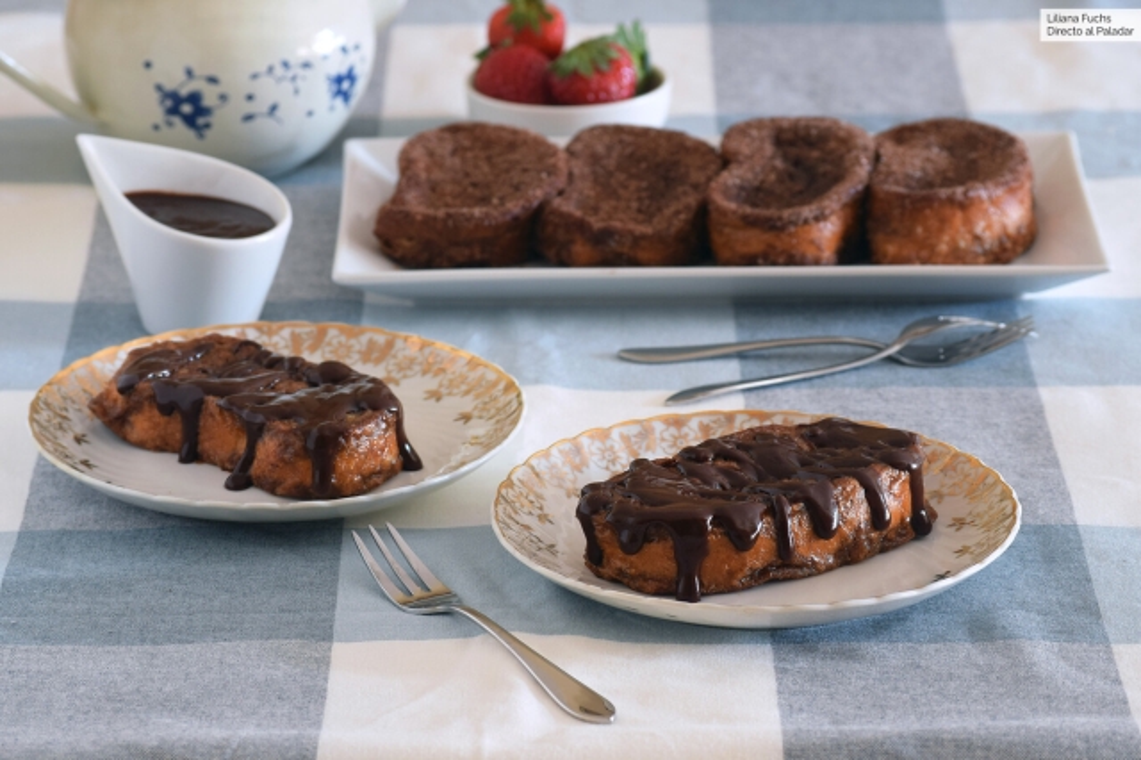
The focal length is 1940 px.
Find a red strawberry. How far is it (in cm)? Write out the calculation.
Position in the image: (594, 74)
Opposite edges: (548, 81), (635, 66)
Size in the image = √((635 - 548)² + (81 - 66)²) = 88 px
True size ≈ 4.4 cm
Distance = focal length × true size / size in the image = 1940 × 4.4 / 88 = 97.0 cm
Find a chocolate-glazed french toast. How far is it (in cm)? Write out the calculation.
Position in the image: (758, 507)
Opposite edges: (587, 539), (922, 479)
Size in the image = √((922 - 587)² + (539 - 479)²) = 340 px
True size ≈ 11.0 cm
Distance = focal length × true size / size in the image = 1940 × 11.0 / 340 = 62.8 cm
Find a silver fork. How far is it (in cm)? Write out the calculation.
Position in the image: (819, 339)
Opposite edges: (619, 357), (1029, 325)
Size in the image = √((1029 - 619)² + (357 - 325)²) = 411 px
True size ≈ 16.9 cm
Distance = focal length × true size / size in the image = 1940 × 16.9 / 411 = 79.8 cm
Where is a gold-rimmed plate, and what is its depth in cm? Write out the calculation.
Position in the image: (767, 603)
Opposite edges: (492, 507), (1006, 546)
Size in the image = √((1006 - 492)² + (546 - 507)²) = 515 px
True size ≈ 17.2 cm
Distance = focal length × true size / size in the image = 1940 × 17.2 / 515 = 64.8 cm
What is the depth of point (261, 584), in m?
0.654
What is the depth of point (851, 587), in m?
0.624
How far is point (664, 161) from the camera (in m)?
0.890
